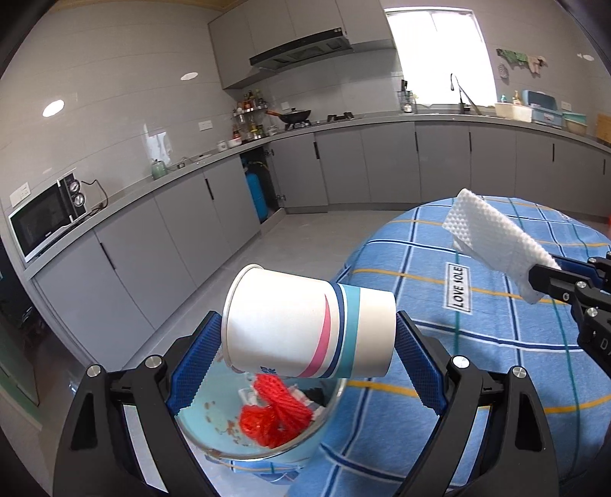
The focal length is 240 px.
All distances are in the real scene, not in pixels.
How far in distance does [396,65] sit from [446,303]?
2412mm

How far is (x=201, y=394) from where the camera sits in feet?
0.892

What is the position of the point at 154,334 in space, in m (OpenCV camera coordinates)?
(-0.879, 0.479, 1.096)

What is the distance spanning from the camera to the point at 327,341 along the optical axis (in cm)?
10.8

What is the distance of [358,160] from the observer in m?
1.798

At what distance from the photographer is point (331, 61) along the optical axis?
6.015 feet

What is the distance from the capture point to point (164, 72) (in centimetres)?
137.1

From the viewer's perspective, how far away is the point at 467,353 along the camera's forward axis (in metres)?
0.177

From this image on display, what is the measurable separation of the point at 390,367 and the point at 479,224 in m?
0.147

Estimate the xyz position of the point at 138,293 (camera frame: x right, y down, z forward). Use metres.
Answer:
(-0.889, 0.223, 1.009)

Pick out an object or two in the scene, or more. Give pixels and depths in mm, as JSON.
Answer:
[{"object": "light blue trash bin", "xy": [206, 417], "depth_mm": 252}, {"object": "sheet", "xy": [493, 233], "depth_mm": 137}, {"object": "white paper cup", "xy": [290, 306], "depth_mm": 116}]

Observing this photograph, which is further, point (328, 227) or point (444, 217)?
point (328, 227)

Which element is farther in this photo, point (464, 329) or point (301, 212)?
point (301, 212)

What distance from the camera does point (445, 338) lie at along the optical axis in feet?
0.657

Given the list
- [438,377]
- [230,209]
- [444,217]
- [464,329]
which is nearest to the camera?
[438,377]

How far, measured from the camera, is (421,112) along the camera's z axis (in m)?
1.751

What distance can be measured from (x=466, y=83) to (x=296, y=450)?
105.50 inches

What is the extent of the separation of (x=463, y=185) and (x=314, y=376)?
1982 millimetres
